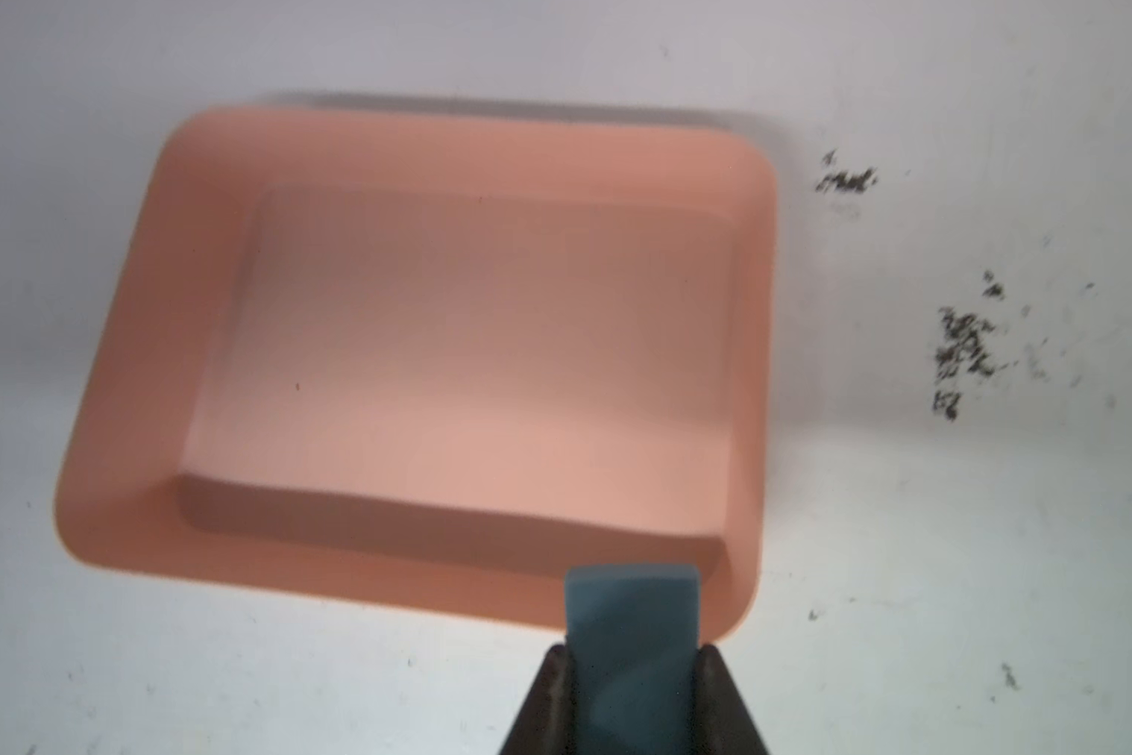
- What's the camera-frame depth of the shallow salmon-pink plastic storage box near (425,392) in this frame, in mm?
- Close to 231 mm.
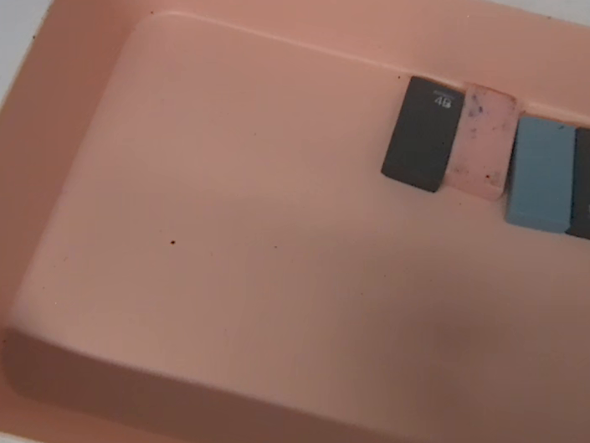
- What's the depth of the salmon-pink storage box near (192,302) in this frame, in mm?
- Close to 218 mm.
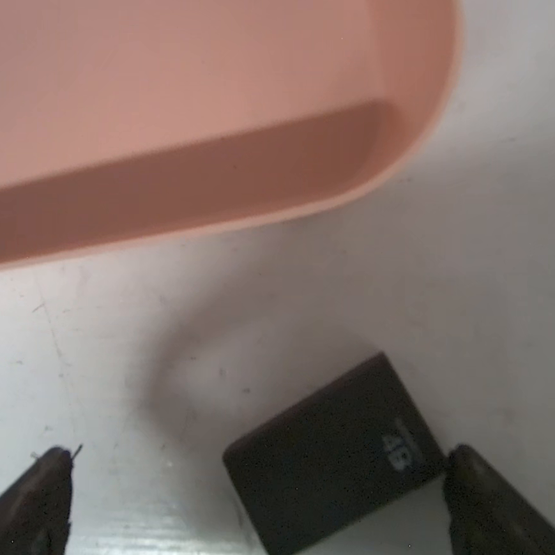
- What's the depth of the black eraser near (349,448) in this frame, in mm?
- Close to 96 mm.
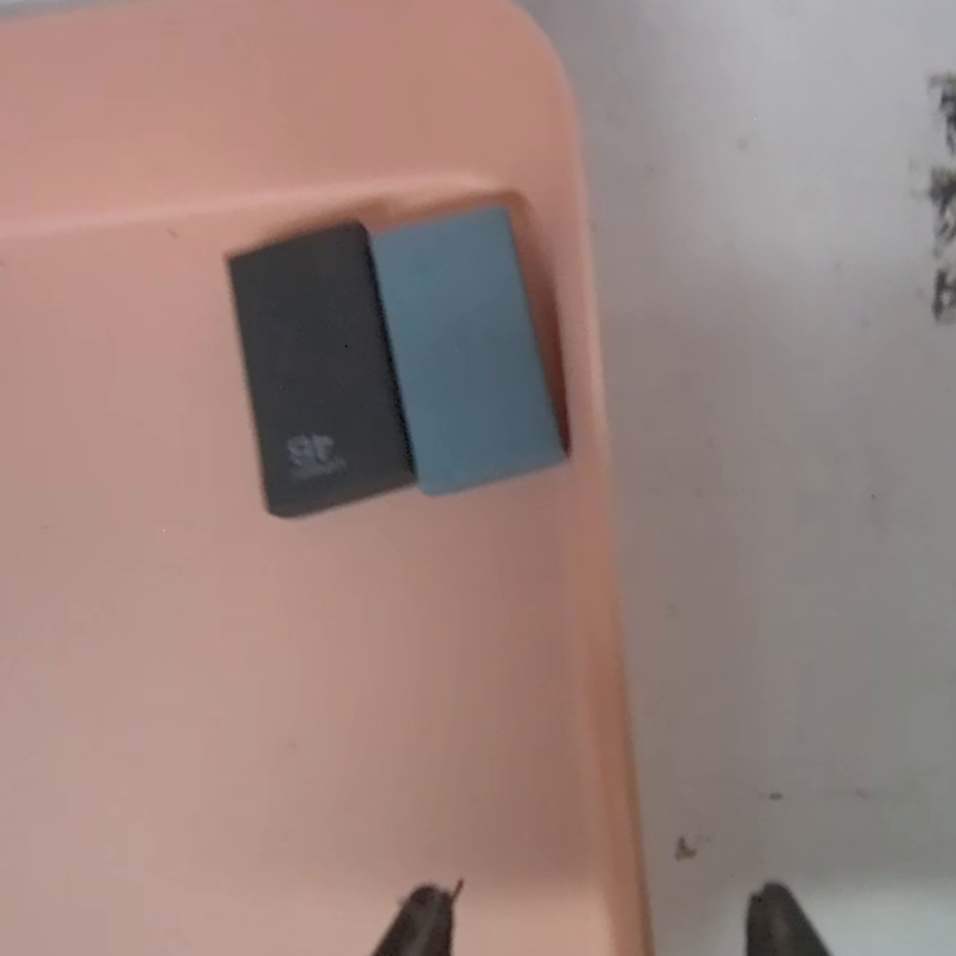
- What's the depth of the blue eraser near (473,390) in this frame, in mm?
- Close to 136 mm.
